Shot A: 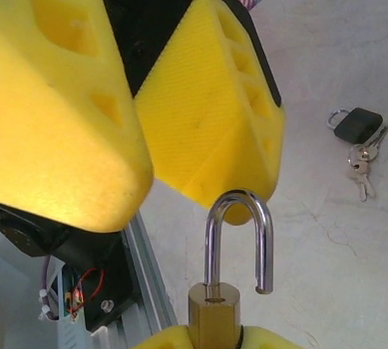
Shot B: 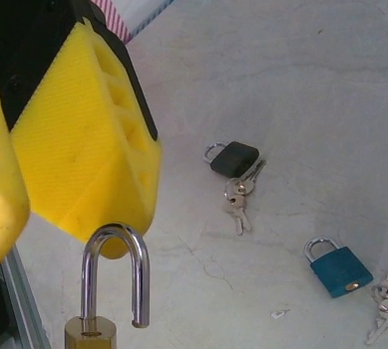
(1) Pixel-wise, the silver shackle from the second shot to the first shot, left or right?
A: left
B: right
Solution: B
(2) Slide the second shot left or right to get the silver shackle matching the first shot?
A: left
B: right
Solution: B
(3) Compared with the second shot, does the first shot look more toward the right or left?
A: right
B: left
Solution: B
